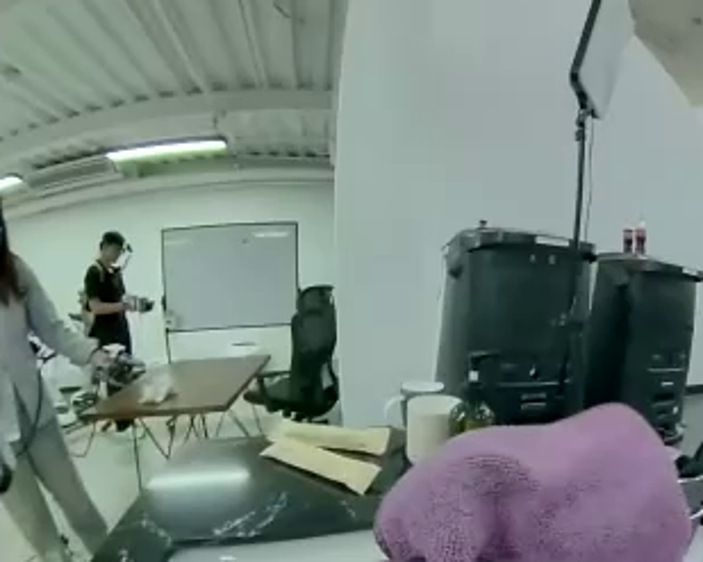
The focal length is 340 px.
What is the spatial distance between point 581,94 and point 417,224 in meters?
0.603

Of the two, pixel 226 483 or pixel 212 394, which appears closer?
pixel 226 483

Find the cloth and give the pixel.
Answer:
[542, 497]

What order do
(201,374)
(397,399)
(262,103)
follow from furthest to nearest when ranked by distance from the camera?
(262,103), (201,374), (397,399)

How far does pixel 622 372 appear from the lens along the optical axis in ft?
4.112

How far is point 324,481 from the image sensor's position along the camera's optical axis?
0.413m

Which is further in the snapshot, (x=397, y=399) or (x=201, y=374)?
(x=201, y=374)

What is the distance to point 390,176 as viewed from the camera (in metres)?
0.975

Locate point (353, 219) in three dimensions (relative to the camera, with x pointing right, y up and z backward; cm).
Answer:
(0.4, 16.3, -96.7)

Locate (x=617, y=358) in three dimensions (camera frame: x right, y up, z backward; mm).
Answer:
(1247, -298, -1293)

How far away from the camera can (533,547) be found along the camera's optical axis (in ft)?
0.257

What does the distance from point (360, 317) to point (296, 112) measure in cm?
289.4

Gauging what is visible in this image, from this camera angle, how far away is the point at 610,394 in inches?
50.55

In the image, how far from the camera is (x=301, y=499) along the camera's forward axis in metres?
0.373

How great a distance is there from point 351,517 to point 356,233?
74.4 centimetres

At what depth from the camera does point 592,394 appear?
138.3 centimetres

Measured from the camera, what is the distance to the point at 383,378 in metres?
0.945

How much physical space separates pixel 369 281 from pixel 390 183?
272mm
